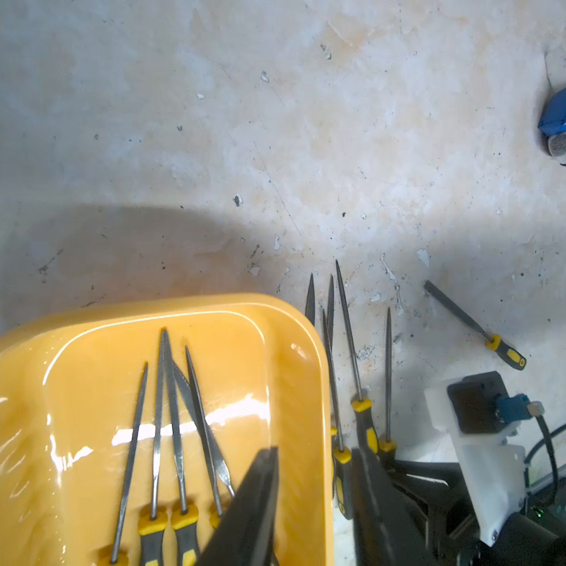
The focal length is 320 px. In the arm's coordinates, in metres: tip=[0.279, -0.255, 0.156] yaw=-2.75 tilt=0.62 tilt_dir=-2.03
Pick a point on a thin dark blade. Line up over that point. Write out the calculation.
Thin dark blade: pixel (433, 289)
Going straight down, the gripper lands at: (323, 462)
Gap right in the picture: about 0.196 m
Gap up in the picture: about 0.028 m
Picture right, in the arm's axes = (cos(yaw), sin(yaw)) = (cos(-2.75), sin(-2.75)) = (-0.924, -0.382)
Picture up, in the arm's axes = (-sin(yaw), cos(yaw)) = (0.382, -0.924)
Move = gap right * picture right + gap up * picture up = 0.196 * (-0.924, -0.382) + 0.028 * (0.382, -0.924) = (-0.170, -0.101) m
Goal = tip + move = (0.279, -0.255) + (-0.170, -0.101) = (0.109, -0.356) m
Length of the move = sqrt((-0.170)^2 + (-0.101)^2) = 0.198 m
Lined up before moving (within 0.02 m)? 0.198 >= 0.02, so no
